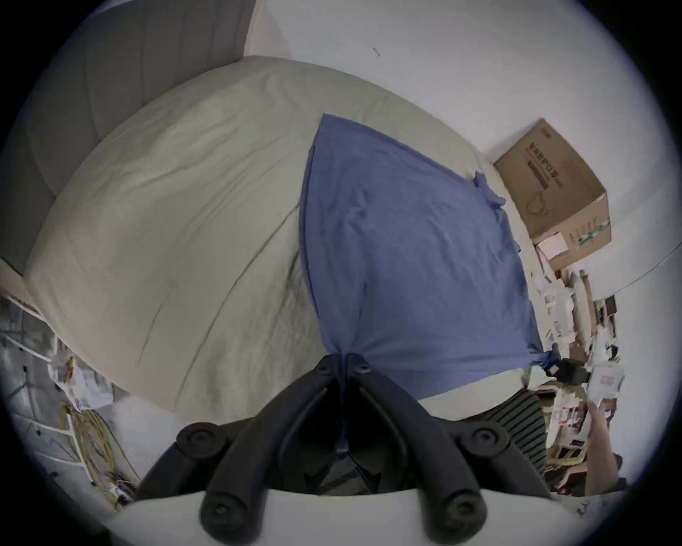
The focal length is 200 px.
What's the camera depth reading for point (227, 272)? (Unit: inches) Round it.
around 7 inches

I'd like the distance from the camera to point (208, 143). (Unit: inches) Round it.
around 9 inches

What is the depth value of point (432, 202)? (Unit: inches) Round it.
around 14 inches

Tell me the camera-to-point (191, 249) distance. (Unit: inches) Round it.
around 7 inches

